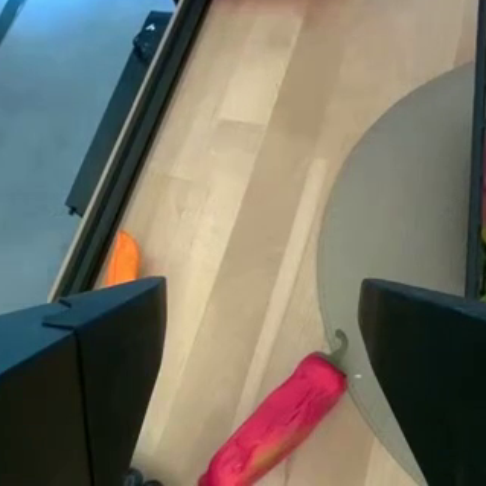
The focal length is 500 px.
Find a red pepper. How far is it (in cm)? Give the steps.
Pixel: (276, 427)
Endpoints: (264, 402), (302, 439)
Size in the image = sqrt((302 - 264)^2 + (439 - 402)^2) = 53 px
Physical size ≈ 3.3 cm
Distance = focal length * physical size / size in the image = 500 * 3.3 / 53 = 31.1 cm
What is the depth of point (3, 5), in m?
1.911
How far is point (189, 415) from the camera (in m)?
0.360
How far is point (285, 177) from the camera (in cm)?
41.8
